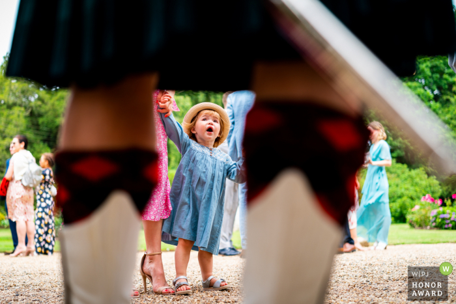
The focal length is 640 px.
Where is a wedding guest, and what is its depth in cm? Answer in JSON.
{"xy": [157, 207], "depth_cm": 267.7}
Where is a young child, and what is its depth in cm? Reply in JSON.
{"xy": [199, 191], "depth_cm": 280.0}
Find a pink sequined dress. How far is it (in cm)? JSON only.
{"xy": [163, 185], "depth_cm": 276.3}
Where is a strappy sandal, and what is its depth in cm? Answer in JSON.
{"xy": [150, 278], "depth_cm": 266.5}
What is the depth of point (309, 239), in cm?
131.9
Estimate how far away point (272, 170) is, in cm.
133.0
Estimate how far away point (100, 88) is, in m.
1.417
